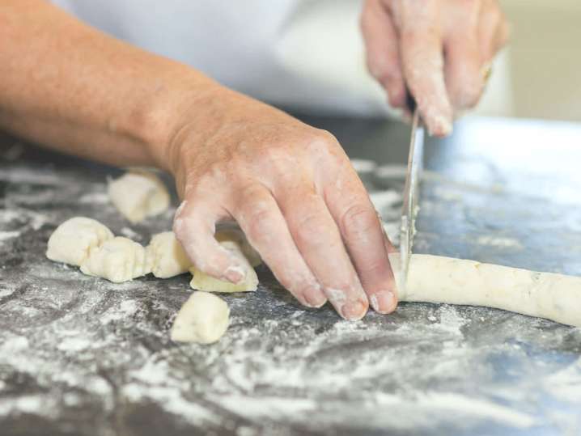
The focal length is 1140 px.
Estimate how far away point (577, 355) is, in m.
0.48
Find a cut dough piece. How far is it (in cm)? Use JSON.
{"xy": [117, 260], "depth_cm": 51.6}
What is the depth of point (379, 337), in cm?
48.3
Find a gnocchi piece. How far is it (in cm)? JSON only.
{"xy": [76, 240], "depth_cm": 53.1}
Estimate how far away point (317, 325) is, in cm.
48.8
